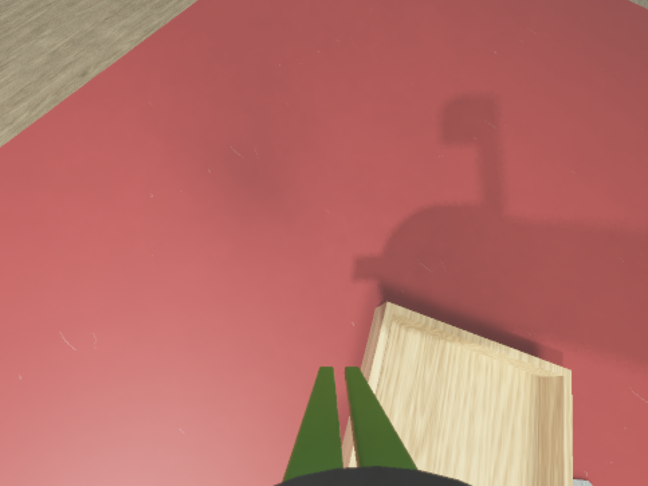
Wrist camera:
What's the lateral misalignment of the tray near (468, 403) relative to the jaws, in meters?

Something like 0.118 meters right.

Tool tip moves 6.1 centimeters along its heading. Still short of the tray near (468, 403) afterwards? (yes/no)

Yes.

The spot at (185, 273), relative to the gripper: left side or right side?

For the spot at (185, 273), it's left.

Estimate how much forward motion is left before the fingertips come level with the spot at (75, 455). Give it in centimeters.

7.1 centimeters forward.

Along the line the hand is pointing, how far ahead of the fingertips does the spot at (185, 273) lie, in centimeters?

Estimated 15.4 centimeters.

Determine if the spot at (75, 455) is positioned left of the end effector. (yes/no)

Yes.

